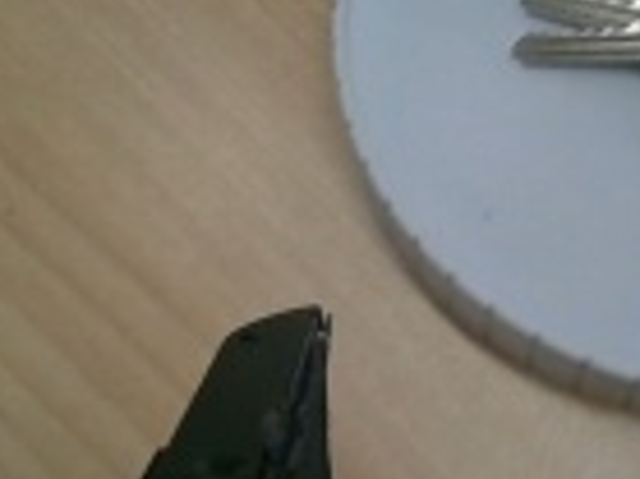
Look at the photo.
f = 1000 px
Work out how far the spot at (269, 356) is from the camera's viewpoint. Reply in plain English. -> The camera sees the spot at (269, 356) at a depth of 95 mm.
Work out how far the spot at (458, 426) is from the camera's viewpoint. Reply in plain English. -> The camera sees the spot at (458, 426) at a depth of 189 mm.
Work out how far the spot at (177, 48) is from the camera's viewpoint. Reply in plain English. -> The camera sees the spot at (177, 48) at a depth of 238 mm.
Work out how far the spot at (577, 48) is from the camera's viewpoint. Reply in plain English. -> The camera sees the spot at (577, 48) at a depth of 208 mm.
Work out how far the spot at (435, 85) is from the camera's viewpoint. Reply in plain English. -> The camera sees the spot at (435, 85) at a depth of 210 mm.
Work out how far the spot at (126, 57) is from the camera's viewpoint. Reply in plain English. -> The camera sees the spot at (126, 57) at a depth of 239 mm.
